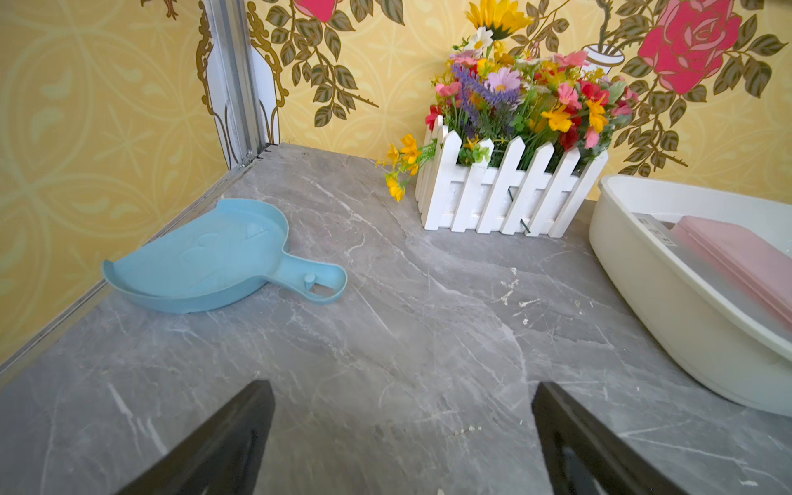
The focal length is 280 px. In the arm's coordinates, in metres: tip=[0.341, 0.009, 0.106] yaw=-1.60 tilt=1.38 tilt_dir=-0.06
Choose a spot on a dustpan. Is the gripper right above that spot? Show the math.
Dustpan: at (213, 261)
Going straight down, the gripper lands at: (373, 488)
Offset right in the picture ≈ -0.164 m
Offset up in the picture ≈ 0.154 m
Picture right, in the arm's axes = (cos(yaw), sin(yaw)) = (cos(-1.60), sin(-1.60)) = (-0.029, -1.000)
Picture up, in the arm's axes = (-sin(yaw), cos(yaw)) = (1.000, -0.029)
Move = offset right · picture right + offset up · picture up = -0.164 · (-0.029, -1.000) + 0.154 · (1.000, -0.029) = (0.159, 0.160) m
Target = tip + move = (0.341, 0.009) + (0.159, 0.160) = (0.500, 0.169) m
Length of the move = √(0.159² + 0.160²) = 0.226 m
Lined up (within 0.02 m)? 0.226 ≥ 0.02, so no
